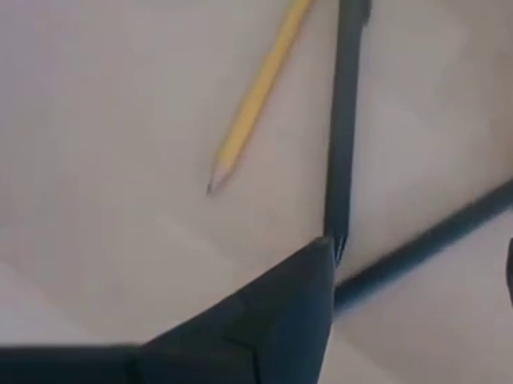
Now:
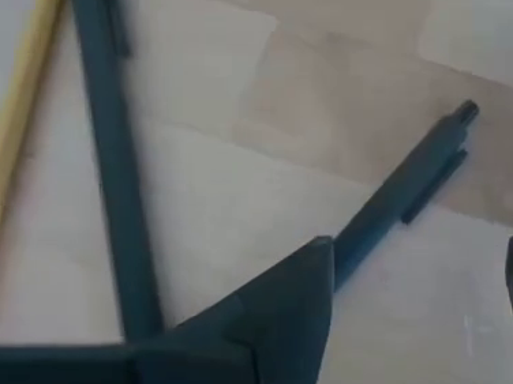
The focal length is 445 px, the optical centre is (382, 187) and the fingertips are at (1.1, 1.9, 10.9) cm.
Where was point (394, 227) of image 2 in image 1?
[507, 212]
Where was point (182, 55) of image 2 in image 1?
[401, 36]
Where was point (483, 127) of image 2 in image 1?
out of view
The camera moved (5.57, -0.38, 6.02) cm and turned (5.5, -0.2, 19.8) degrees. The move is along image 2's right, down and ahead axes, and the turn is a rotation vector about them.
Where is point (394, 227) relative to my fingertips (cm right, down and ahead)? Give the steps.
Same point in image 1: (507, 212)
Lens distortion: small
Corrected for the turn = (507, 212) rotated by (-5.5, 0.2, -19.8) degrees = (518, 210)
Parallax in x = 518 - 394 = 124 px
Pixels from centre = 518 - 382 = 136 px
Depth = (focal length * move right - pixels from centre * move ahead) / parallax = (445 * 5.57 - 136 * 6.02) / 124 = (2478.65 - 818.72) / 124 = 1659.93 / 124 = 13.4 cm
Right of the camera = (x - centre x) * depth / focal length = (394 - 382) * 13.4 / 445 = 0.4 cm
Down from the camera = (y - centre y) * depth / focal length = (227 - 187) * 13.4 / 445 = 1.2 cm
From the fingertips = (right, down, depth) - fingertips = (0.4, 1.2, 13.4) - (1.1, 1.9, 10.9) = (-0.7, -0.7, 2.5) cm
If I closed now, would that point be between the fingertips? no
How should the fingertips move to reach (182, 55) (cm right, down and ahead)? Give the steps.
Same point in image 1: (401, 36)
Lens distortion: small
Corrected for the turn = (401, 36) rotated by (-5.5, 0.2, -19.8) degrees = (358, 84)
Parallax in x = 358 - 182 = 176 px
Pixels from centre = 358 - 382 = -24 px
Depth = (focal length * move right - pixels from centre * move ahead) / parallax = (445 * 5.57 - (-24) * 6.02) / 176 = (2478.65 - (-144.48)) / 176 = 2623.13 / 176 = 14.9 cm
Right of the camera = (x - centre x) * depth / focal length = (182 - 382) * 14.9 / 445 = -6.7 cm
Down from the camera = (y - centre y) * depth / focal length = (55 - 187) * 14.9 / 445 = -4.4 cm
From the fingertips = (right, down, depth) - fingertips = (-6.7, -4.4, 14.9) - (1.1, 1.9, 10.9) = (-7.8, -6.3, 4.0) cm
If I closed now, would that point be between the fingertips? no
